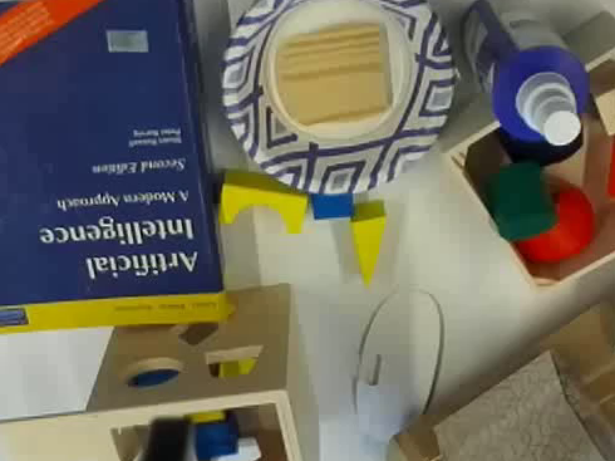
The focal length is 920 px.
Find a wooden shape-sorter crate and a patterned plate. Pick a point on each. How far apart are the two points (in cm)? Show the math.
Wooden shape-sorter crate: at (208, 358), depth: about 64.9 cm
Patterned plate: at (259, 118), depth: about 62.9 cm
Offset in the image plane: about 16.8 cm
Depth offset = 64.9 - 62.9 = 2.0 cm
Distance = sqrt(offset in the image plane^2 + depth offset^2) = sqrt(16.8^2 + 2.0^2) = 16.9 cm
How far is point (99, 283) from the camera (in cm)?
68.2
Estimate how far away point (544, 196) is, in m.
0.604
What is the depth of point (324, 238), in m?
0.708
